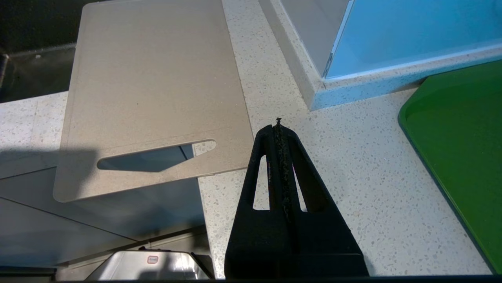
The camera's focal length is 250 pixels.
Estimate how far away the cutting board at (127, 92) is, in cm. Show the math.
Physical size ~ 25.1 cm
Edges: (67, 104), (237, 72)
Apparent size = sqrt((237 - 67)**2 + (104 - 72)**2) = 173 px
Depth = focal length * physical size / apparent size = 250 * 25.1 / 173 = 36.3 cm
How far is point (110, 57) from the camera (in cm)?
40.5
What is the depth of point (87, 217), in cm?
62.9
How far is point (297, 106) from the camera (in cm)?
36.5
